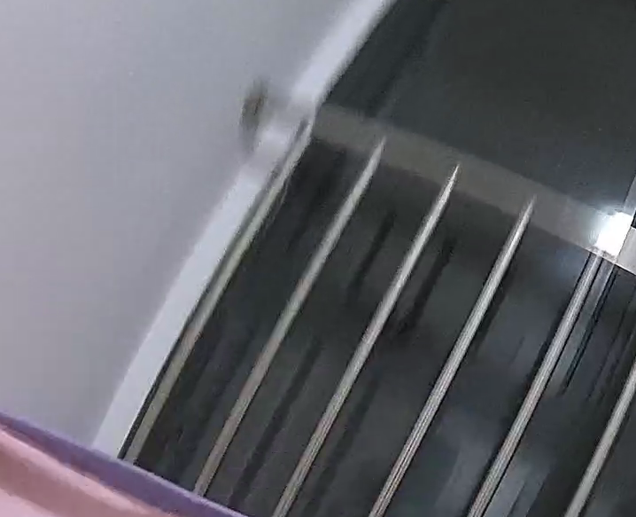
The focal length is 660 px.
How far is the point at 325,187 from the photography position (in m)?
1.202

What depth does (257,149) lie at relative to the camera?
1.255 meters

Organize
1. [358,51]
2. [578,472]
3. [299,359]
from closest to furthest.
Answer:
[578,472] < [299,359] < [358,51]

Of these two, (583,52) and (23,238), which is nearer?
(23,238)

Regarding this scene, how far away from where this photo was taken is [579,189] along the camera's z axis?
1.111 metres

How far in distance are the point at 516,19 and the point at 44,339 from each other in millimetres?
1055

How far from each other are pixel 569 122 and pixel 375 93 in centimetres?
36.9

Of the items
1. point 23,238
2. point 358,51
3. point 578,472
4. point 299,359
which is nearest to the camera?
point 23,238

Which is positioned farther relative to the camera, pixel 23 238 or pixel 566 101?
pixel 566 101

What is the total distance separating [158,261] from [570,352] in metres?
0.704

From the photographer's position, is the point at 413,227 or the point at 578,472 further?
the point at 413,227

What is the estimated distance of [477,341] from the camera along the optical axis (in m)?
1.038

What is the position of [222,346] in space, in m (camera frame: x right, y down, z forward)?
(-0.166, 0.150, 1.137)

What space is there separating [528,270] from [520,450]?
0.298 meters

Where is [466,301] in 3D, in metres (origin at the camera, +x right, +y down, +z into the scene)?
(0.243, 0.067, 1.069)

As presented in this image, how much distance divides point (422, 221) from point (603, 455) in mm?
484

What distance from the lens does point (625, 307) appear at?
39.52 inches

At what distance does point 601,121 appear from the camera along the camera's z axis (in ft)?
3.765

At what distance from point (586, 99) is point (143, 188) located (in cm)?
81.2

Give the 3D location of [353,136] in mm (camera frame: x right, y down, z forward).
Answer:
(60, -217, 1148)

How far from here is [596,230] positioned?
1010 mm

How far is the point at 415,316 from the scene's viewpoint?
3.534 ft

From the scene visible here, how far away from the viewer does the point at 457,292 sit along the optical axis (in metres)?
1.077
